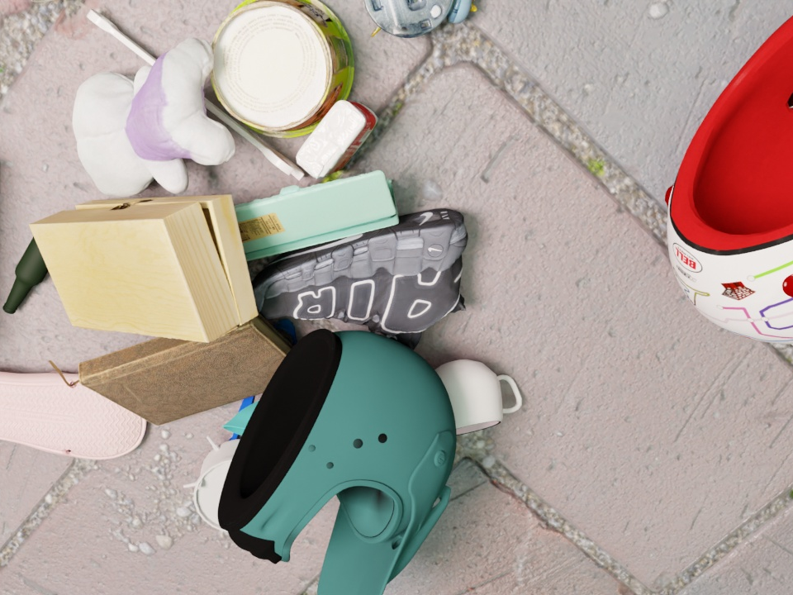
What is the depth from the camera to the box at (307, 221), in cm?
78.5
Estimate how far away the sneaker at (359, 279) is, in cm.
82.8
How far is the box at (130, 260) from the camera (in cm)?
76.8
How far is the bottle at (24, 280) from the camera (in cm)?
86.6
